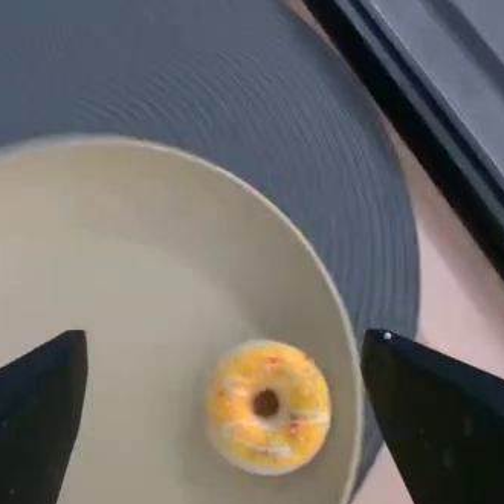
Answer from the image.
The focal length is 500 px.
what sideways move puts the gripper in line with the yellow donut @ <269, 403>, in millimetres? Leave out the unit. Positive means right. -> 20
fingertips to the yellow donut @ <269, 403>, forward component along the tool axis only, in millimetres? Leave out the unit. -> 67
From the hand camera, give the yellow donut @ <269, 403>'s vertical offset from the gripper centerline. Report lengths in millimetres. Leave out the unit. Use signs: + is up. -> -60
